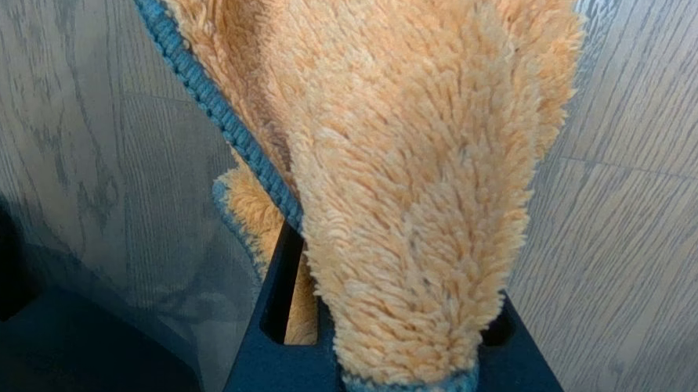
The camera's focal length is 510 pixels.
Q: How far is the point at (196, 382) from the point at (569, 298) in millimeters?
A: 376 millimetres.
Q: Depth-wise, the point at (578, 382) or the fluffy orange cloth at (405, 126): which comes first?
A: The fluffy orange cloth at (405, 126).
Q: Point to the floor.
A: (687, 158)
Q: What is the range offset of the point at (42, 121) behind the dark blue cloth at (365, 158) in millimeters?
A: Not visible.
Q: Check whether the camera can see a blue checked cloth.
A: No.
